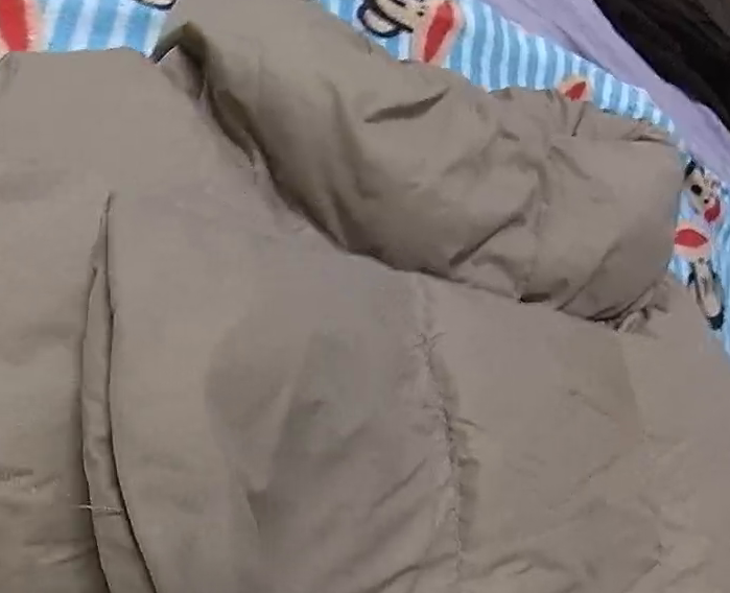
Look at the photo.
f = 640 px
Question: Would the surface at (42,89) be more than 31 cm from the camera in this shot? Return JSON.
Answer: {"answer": false}

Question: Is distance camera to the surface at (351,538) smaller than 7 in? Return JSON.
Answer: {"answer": true}

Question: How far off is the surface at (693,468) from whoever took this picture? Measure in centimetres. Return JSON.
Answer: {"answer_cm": 23.5}

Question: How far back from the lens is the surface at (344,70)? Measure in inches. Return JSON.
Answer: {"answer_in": 8.0}

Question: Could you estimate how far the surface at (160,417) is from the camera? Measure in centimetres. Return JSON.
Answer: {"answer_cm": 12.2}

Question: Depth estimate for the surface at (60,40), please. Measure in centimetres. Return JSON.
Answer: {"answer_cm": 23.0}

